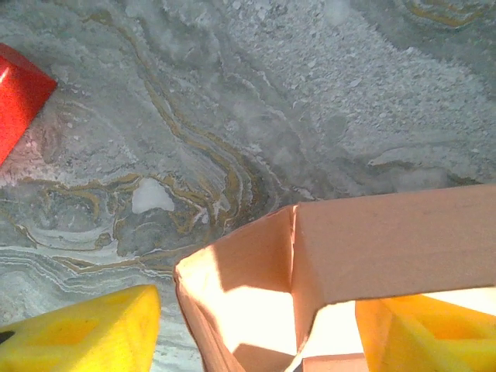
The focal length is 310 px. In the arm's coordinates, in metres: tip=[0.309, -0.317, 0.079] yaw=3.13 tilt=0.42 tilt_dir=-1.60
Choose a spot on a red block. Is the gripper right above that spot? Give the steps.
Red block: pixel (26, 87)
Going straight down, the gripper lands at: (255, 253)
Gap right in the image ≈ -0.101 m
Gap up in the image ≈ 0.078 m
Image right, in the arm's axes = (cos(yaw), sin(yaw)) = (cos(3.13), sin(3.13)) = (-1.000, 0.012)
Image up, in the arm's axes = (-sin(yaw), cos(yaw)) = (-0.012, -1.000)
Move = gap right × image right + gap up × image up = -0.101 × (-1.000, 0.012) + 0.078 × (-0.012, -1.000) = (0.100, -0.079) m
Target = tip + move = (0.309, -0.317) + (0.100, -0.079) = (0.409, -0.396) m
Length of the move = √(0.100² + (-0.079)²) = 0.127 m
Lined up (within 0.02 m)? 0.127 ≥ 0.02, so no
